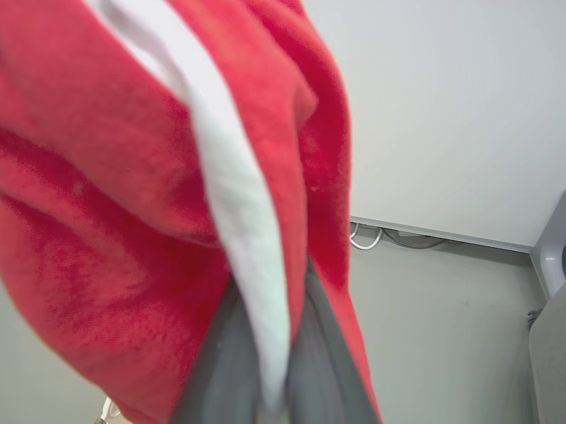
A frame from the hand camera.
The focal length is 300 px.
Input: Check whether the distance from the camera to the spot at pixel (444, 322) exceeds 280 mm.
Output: yes
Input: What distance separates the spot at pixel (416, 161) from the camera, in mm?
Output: 630 mm
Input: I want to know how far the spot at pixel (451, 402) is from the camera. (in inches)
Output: 19.3 in
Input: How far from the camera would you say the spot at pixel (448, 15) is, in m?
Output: 0.466 m
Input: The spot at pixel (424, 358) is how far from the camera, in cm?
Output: 55.5 cm
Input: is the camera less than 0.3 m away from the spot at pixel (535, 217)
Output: no
